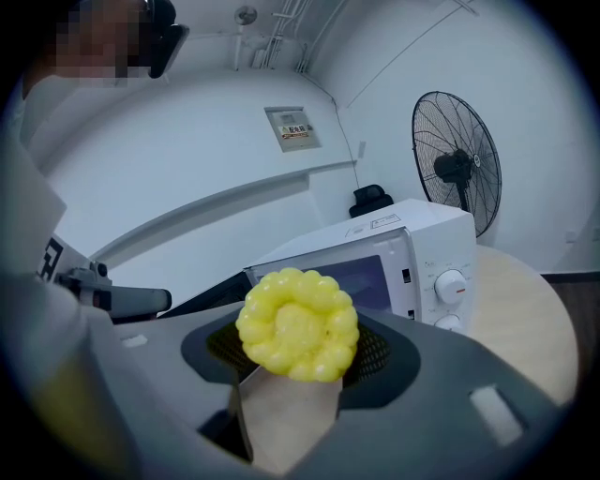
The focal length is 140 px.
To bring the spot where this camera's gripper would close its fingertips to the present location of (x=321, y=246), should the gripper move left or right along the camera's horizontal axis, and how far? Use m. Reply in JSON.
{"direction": "right", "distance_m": 0.044}

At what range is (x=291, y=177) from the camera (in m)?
1.25

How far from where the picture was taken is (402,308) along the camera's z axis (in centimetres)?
18.6

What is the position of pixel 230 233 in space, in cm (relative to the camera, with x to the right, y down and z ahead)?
(-56.1, -1.7, 105.8)

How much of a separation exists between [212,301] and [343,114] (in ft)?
6.53

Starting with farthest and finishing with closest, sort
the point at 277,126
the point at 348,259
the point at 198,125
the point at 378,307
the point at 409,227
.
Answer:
the point at 277,126, the point at 198,125, the point at 378,307, the point at 348,259, the point at 409,227

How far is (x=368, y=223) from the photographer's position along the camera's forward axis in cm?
26.0

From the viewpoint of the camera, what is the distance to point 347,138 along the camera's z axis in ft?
4.54

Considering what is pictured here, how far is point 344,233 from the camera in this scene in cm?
26.6

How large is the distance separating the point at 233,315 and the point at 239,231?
1.12 m

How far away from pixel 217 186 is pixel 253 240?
50.1 centimetres

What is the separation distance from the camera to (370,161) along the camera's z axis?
1311 millimetres

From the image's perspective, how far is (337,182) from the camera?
1342 mm

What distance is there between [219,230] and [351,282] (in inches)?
40.02

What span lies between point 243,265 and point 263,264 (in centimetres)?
88.1

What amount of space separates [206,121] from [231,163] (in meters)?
0.50

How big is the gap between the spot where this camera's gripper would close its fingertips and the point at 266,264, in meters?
0.20

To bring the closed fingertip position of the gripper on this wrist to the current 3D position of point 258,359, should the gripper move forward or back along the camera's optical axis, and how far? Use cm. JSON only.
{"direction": "back", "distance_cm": 5.3}

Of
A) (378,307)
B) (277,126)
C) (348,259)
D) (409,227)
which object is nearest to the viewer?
(409,227)

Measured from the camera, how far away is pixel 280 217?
4.012 feet

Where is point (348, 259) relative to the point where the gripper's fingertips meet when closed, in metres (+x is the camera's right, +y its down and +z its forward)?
(0.081, -0.017, 0.106)

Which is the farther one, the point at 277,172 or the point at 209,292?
the point at 277,172

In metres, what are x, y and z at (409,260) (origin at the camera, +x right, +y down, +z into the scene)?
(0.148, 0.033, 0.164)

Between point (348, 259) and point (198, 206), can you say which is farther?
point (198, 206)

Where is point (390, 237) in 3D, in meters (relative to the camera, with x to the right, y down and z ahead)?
(0.122, 0.002, 0.173)

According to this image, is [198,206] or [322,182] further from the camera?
[322,182]

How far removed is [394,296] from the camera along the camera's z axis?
0.19m
